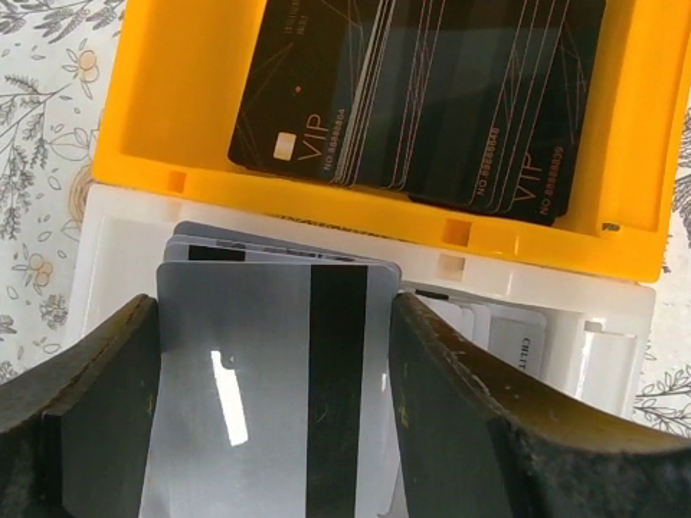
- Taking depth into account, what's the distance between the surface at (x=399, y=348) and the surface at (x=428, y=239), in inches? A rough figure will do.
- Straight line: 2 in.
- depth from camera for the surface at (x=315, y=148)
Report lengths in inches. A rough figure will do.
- Close to 10 in.
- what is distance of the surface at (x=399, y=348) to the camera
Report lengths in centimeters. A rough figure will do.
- Depth: 13 cm.
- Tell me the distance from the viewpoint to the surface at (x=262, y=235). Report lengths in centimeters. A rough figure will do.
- 19 cm.
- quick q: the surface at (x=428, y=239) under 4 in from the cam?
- No
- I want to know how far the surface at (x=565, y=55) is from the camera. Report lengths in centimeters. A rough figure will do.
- Its depth is about 23 cm.
